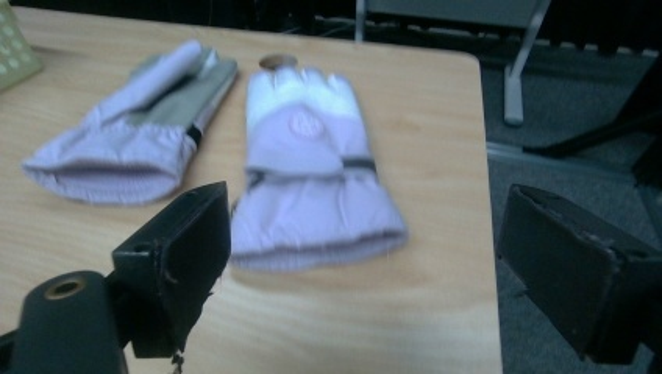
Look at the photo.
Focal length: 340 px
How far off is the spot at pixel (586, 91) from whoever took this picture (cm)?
About 158.0cm.
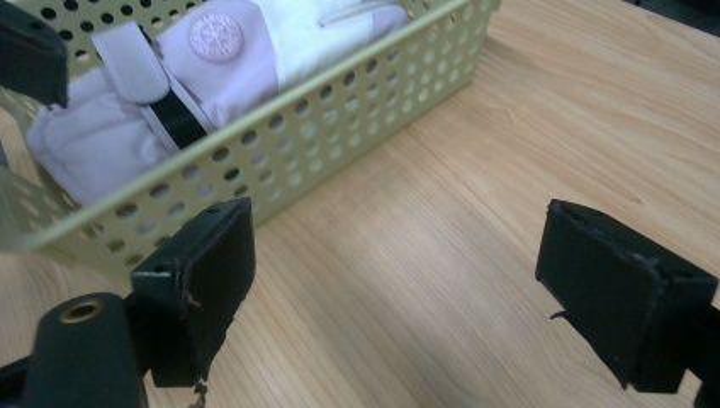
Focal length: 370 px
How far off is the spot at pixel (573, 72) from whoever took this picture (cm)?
About 28.4cm.
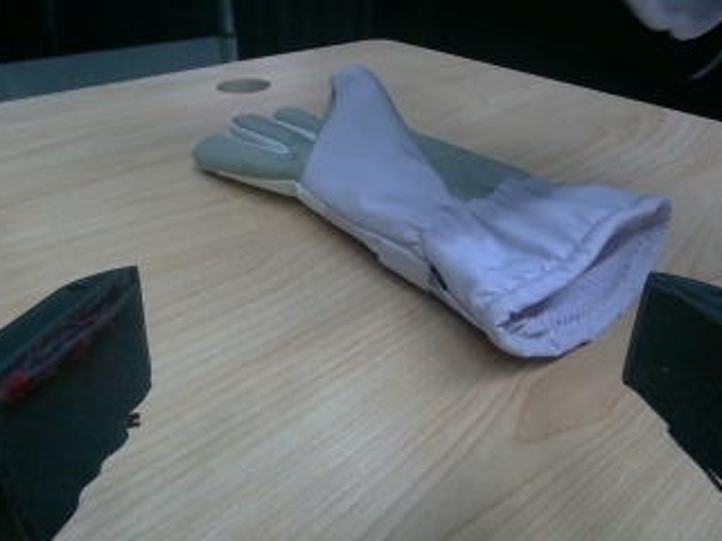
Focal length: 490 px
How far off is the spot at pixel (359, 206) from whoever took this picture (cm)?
About 21.0cm.
